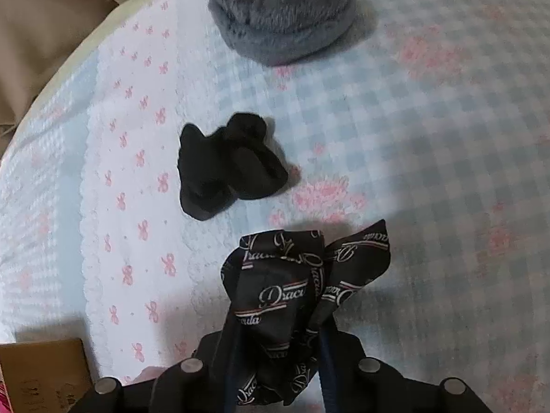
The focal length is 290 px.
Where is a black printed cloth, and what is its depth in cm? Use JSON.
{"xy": [285, 283], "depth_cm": 9.6}
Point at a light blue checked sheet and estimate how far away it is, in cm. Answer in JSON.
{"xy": [477, 112], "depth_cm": 11.8}
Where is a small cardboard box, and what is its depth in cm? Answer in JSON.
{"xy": [51, 380], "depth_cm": 18.2}
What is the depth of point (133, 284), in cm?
20.3
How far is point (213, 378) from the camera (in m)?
0.07
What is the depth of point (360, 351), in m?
0.08
